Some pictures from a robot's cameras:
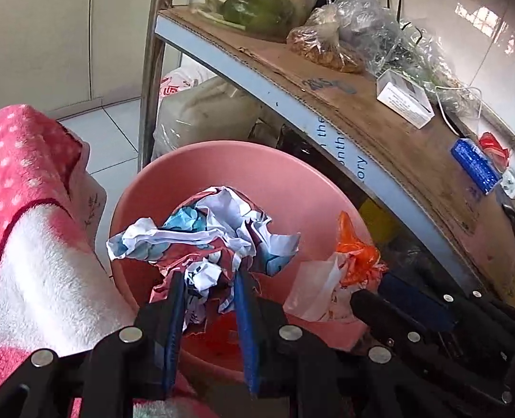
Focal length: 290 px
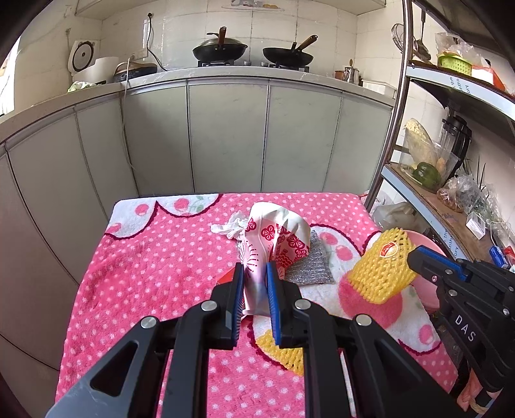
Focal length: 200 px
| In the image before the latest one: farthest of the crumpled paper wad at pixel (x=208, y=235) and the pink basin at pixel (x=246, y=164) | the pink basin |
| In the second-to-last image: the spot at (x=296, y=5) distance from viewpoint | 0.360m |
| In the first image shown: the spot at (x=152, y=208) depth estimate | 0.252m |
